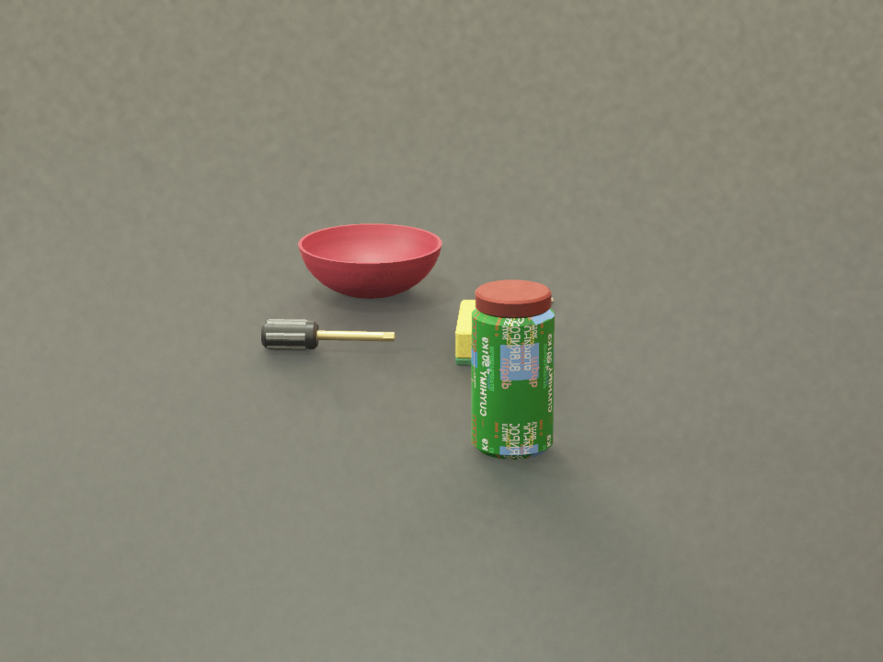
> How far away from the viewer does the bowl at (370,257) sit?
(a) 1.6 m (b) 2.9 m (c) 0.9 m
b
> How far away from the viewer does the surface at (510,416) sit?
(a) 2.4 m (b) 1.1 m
a
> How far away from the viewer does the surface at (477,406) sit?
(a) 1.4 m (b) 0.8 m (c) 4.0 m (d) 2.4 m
d
